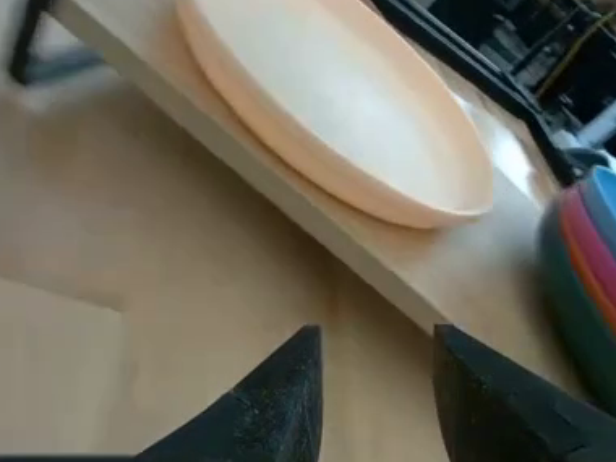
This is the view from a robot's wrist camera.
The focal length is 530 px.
Please verify whether the lens is less than 40 centimeters from the spot at pixel column 435, row 187. True or false?
=> true
Looking at this photo, what's the depth of the spot at pixel column 299, row 88, in cm? Number only.
=> 23.7
The spot at pixel column 598, row 393 — depth, in cm? Number only.
=> 21.7
